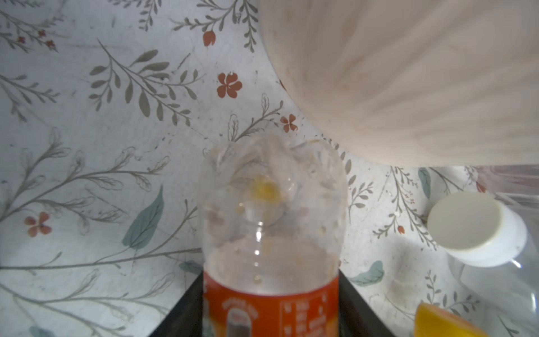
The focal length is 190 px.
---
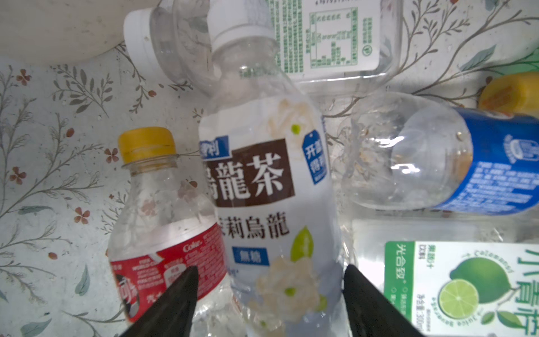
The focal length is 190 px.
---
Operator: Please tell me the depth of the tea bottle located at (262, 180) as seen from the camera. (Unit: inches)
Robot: 2.8 in.
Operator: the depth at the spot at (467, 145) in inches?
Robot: 3.4 in.
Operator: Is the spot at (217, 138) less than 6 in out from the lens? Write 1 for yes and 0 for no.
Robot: 1
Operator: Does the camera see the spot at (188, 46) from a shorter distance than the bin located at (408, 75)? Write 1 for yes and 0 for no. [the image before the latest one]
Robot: 0
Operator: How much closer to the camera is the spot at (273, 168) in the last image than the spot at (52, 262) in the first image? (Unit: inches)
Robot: 1.1 in.
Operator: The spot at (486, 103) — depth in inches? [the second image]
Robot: 5.2 in.
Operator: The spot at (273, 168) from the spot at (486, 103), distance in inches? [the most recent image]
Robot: 6.7 in.
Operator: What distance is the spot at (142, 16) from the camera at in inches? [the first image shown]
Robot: 4.5 in.
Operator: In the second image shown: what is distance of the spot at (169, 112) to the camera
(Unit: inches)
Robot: 5.9 in.
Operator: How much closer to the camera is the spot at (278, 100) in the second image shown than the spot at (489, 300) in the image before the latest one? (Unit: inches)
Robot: 2.8 in.
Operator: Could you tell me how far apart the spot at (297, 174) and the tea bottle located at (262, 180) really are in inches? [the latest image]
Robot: 0.5 in.
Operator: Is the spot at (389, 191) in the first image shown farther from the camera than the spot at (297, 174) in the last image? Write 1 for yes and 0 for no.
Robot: 1
